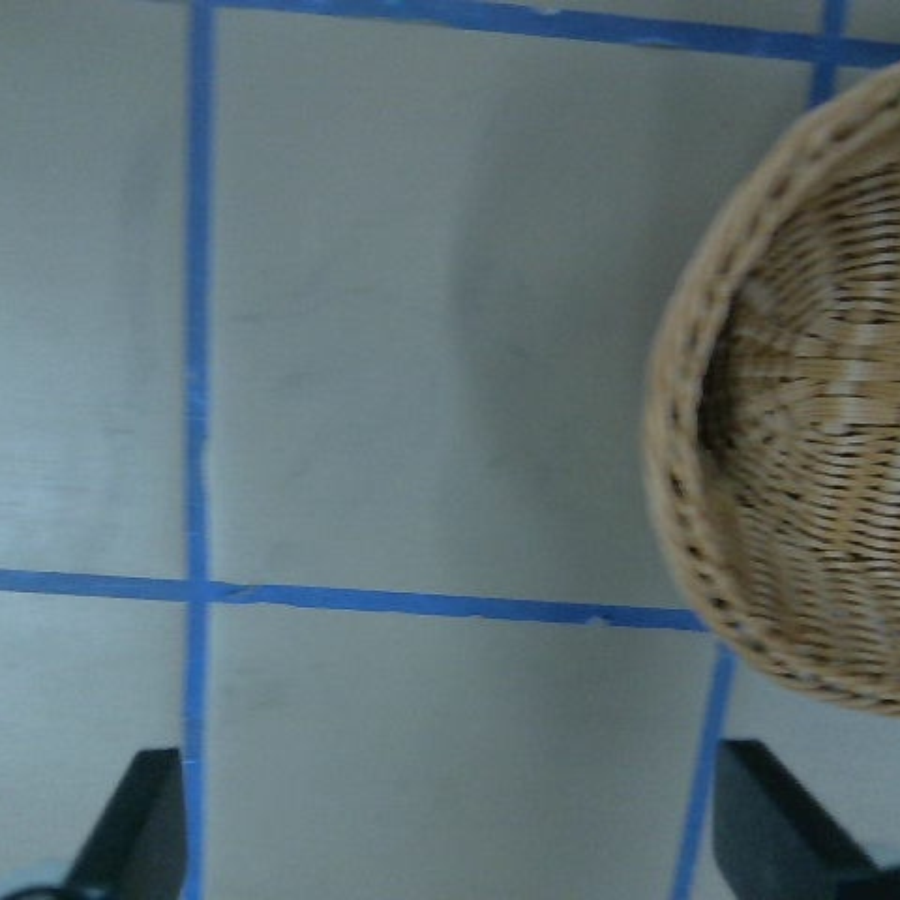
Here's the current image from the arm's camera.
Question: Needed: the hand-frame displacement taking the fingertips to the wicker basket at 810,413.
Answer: 16.2 centimetres to the right; 5.1 centimetres up; 20.0 centimetres forward

